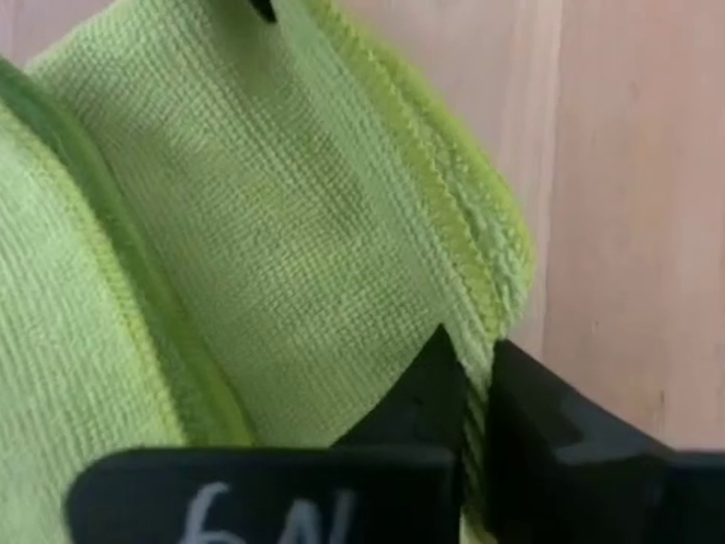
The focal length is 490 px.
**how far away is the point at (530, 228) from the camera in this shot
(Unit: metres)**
0.123 m

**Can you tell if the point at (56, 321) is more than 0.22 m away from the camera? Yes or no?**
no

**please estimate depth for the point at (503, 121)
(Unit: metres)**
0.125 m

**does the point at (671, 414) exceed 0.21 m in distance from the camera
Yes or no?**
no

